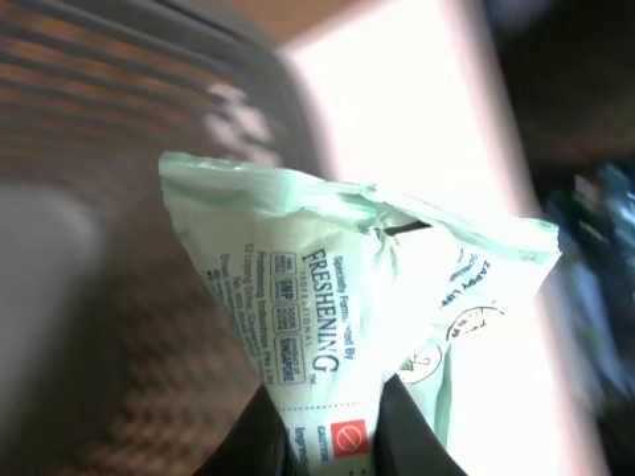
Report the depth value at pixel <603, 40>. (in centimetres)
42.9 cm

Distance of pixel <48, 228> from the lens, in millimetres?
370 mm

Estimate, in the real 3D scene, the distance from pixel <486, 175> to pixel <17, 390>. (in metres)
0.471 m

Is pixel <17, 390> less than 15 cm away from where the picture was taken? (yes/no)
no

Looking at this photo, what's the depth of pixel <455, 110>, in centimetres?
47.3 cm

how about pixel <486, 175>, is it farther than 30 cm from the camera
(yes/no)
yes

